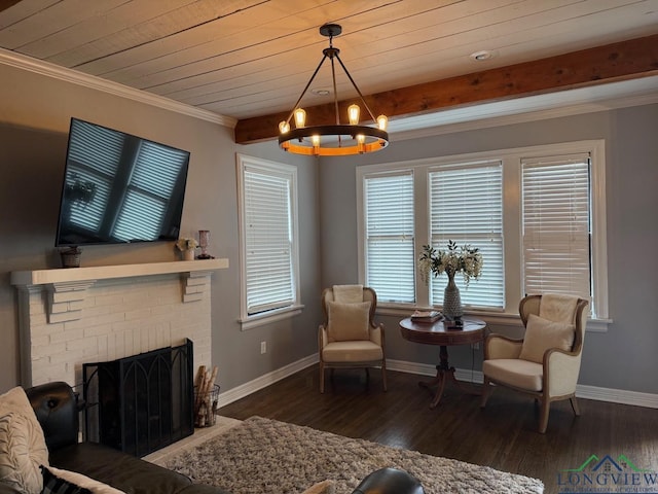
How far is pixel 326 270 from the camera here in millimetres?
5465

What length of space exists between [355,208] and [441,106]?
219cm

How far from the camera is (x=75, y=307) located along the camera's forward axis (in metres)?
2.83

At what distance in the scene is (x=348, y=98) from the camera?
3547mm

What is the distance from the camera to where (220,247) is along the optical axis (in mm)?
4055

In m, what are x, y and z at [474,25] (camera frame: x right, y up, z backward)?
(0.77, 1.18, -2.37)

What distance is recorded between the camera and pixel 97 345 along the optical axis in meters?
3.01

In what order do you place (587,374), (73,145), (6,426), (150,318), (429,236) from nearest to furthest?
(6,426) → (73,145) → (150,318) → (587,374) → (429,236)

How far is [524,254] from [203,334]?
3.09 metres

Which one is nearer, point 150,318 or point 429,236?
point 150,318

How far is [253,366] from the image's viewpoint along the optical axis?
4.43 meters

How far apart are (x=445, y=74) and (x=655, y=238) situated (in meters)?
2.34

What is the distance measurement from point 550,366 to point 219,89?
3251 millimetres

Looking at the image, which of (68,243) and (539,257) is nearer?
(68,243)

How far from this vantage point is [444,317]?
4367 mm

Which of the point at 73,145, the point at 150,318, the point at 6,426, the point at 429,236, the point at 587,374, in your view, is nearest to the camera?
the point at 6,426

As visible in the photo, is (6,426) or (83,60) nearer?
(6,426)

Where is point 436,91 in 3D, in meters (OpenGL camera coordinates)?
(0.77, 1.12, -3.19)

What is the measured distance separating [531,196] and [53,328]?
13.3 feet

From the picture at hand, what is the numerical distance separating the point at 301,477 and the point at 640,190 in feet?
11.7

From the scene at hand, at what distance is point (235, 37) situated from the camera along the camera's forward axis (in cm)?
246

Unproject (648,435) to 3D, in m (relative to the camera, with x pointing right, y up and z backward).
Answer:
(2.33, -1.38, -3.25)

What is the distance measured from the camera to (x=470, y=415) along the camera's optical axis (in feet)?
12.1
